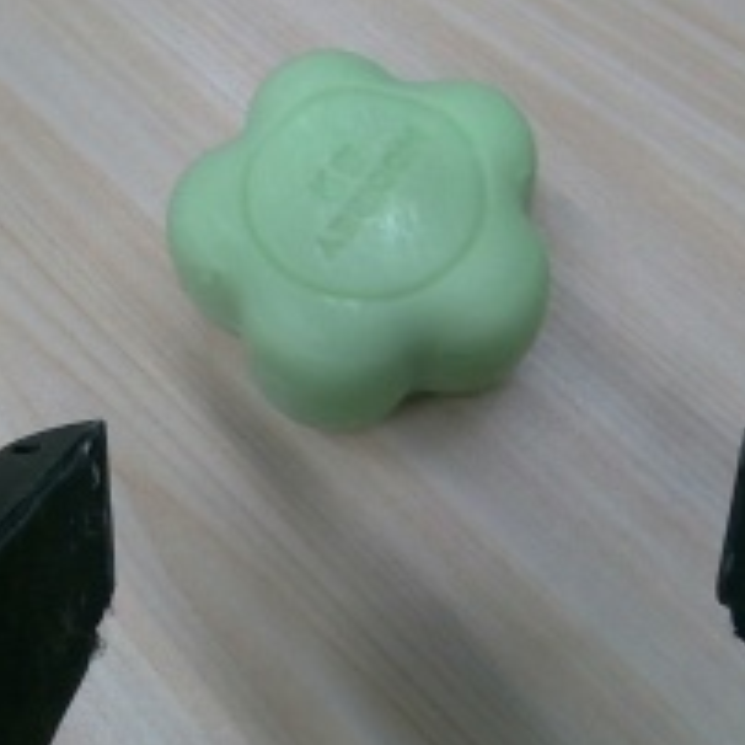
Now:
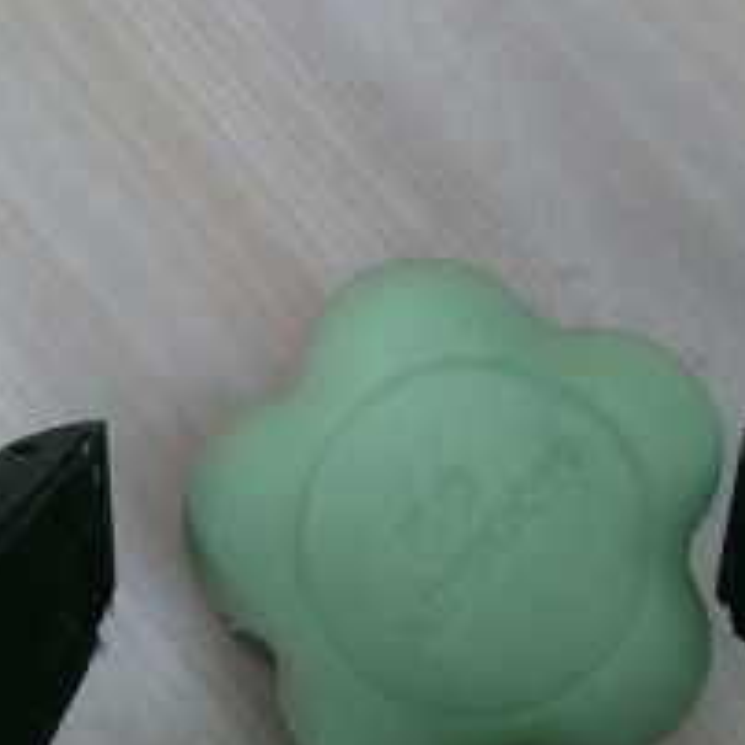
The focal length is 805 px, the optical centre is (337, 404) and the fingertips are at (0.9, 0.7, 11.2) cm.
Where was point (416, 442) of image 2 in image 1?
[318, 136]
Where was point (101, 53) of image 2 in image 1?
[103, 27]
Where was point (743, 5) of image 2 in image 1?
out of view
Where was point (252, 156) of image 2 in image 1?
[210, 76]
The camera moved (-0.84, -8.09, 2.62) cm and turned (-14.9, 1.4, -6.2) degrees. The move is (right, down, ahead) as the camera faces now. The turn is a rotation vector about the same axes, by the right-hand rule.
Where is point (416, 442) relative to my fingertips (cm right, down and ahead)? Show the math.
Match in image 1: (318, 136)
Lens distortion: small
Without the rotation = (318, 136) rotated by (14.9, -1.4, 6.2) degrees = (340, -127)
Disparity in y = -127 − 442 = -569 px
Pixels from centre = -127 − 404 = -531 px
Depth = (focal length × move down − pixels from centre × move ahead) ÷ disparity = (805 × (-8.09) − (-531) × 2.62) ÷ (-569) = (-6512.45 − (-1391.22)) ÷ (-569) = -5121.23 ÷ (-569) = 9.0 cm
Right of the camera = (x − centre x) × depth ÷ focal length = (416 − 337) × 9.0 ÷ 805 = 0.9 cm
Down from the camera = (y − centre y) × depth ÷ focal length = (442 − 404) × 9.0 ÷ 805 = 0.4 cm
From the fingertips = (right, down, depth) − fingertips = (0.9, 0.4, 9.0) − (0.9, 0.7, 11.2) = (0.0, -0.3, -2.2) cm
Would closing now pinch that exact spot? yes
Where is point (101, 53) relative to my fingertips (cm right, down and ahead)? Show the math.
Match in image 1: (103, 27)
Lens distortion: small
Without the rotation = (103, 27) rotated by (14.9, -1.4, 6.2) degrees = (98, -307)
Disparity in y = -307 − 53 = -360 px
Pixels from centre = -307 − 404 = -711 px
Depth = (focal length × move down − pixels from centre × move ahead) ÷ disparity = (805 × (-8.09) − (-711) × 2.62) ÷ (-360) = (-6512.45 − (-1862.82)) ÷ (-360) = -4649.63 ÷ (-360) = 12.9 cm
Right of the camera = (x − centre x) × depth ÷ focal length = (101 − 337) × 12.9 ÷ 805 = -3.8 cm
Down from the camera = (y − centre y) × depth ÷ focal length = (53 − 404) × 12.9 ÷ 805 = -5.6 cm
From the fingertips = (right, down, depth) − fingertips = (-3.8, -5.6, 12.9) − (0.9, 0.7, 11.2) = (-4.7, -6.3, 1.7) cm
Would closing now pinch that exact spot? no
